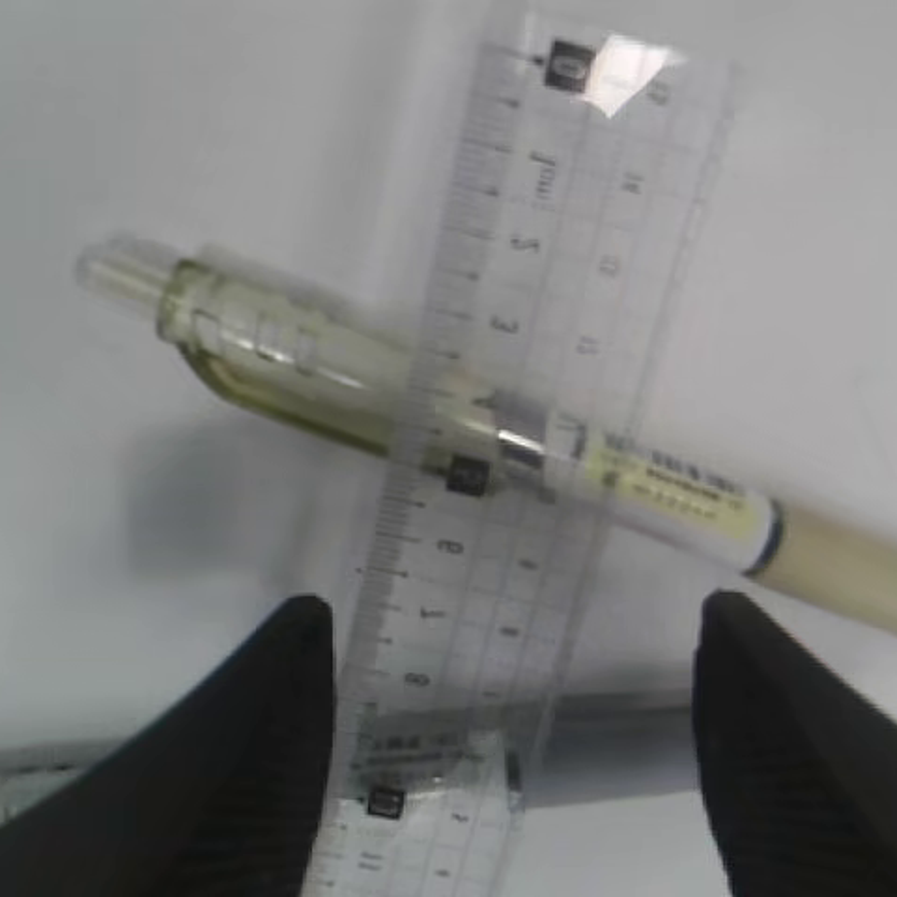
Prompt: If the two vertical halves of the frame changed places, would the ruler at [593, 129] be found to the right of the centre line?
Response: no

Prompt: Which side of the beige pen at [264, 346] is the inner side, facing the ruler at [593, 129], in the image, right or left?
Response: right

